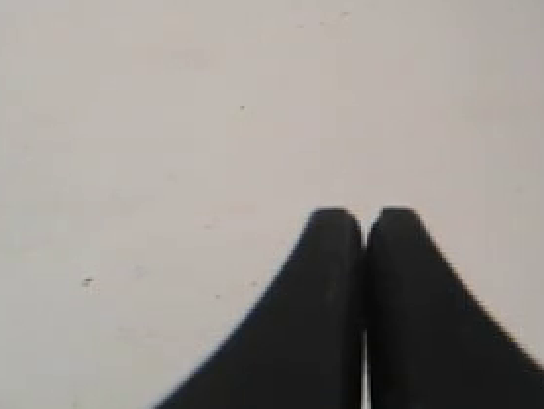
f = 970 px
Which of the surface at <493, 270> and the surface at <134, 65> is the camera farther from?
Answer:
the surface at <134, 65>
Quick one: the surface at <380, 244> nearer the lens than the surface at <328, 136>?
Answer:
yes
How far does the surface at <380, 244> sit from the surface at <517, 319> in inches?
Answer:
~9.8 inches
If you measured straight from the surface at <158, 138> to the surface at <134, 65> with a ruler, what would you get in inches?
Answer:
~2.5 inches
